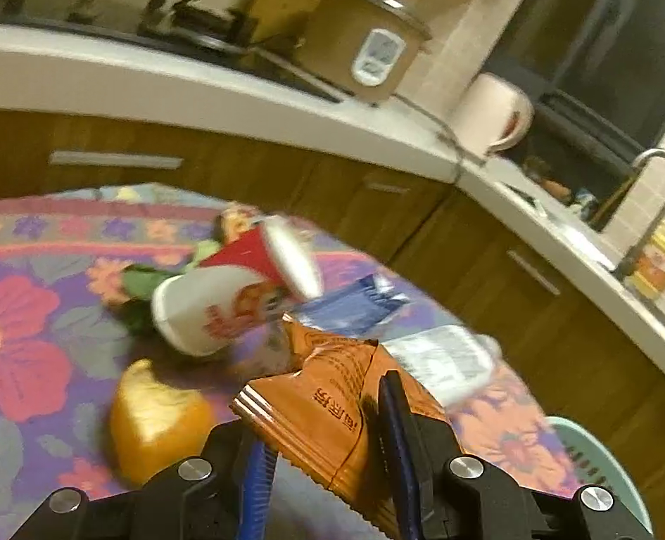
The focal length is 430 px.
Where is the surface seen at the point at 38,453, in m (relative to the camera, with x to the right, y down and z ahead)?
(-0.139, 0.085, 0.155)

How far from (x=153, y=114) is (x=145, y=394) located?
0.277m

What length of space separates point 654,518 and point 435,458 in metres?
1.060

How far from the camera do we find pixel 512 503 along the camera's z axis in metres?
0.060

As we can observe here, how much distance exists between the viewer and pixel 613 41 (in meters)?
1.149

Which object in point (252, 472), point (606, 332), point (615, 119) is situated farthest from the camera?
point (615, 119)

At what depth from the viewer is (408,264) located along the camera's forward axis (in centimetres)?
102.0

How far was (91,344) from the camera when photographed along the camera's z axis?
22.3cm

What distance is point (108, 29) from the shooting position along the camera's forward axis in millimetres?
354

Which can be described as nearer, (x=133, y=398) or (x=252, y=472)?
(x=252, y=472)

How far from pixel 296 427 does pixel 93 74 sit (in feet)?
1.103

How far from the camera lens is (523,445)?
33.9cm

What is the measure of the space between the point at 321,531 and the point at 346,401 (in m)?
0.142

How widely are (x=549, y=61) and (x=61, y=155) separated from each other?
1.596 meters

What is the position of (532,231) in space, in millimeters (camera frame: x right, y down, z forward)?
(413, -81, 827)

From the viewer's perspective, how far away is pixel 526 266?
846 millimetres

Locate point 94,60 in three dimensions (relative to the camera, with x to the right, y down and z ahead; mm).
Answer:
(-192, -171, 281)

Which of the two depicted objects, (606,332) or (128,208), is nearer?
(128,208)

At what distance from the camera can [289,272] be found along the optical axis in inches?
8.43

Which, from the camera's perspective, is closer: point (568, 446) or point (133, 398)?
point (133, 398)

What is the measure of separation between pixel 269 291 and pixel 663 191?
1.393 m

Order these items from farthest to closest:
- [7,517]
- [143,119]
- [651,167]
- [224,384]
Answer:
[651,167] > [143,119] > [224,384] > [7,517]

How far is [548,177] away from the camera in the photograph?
134.1 centimetres
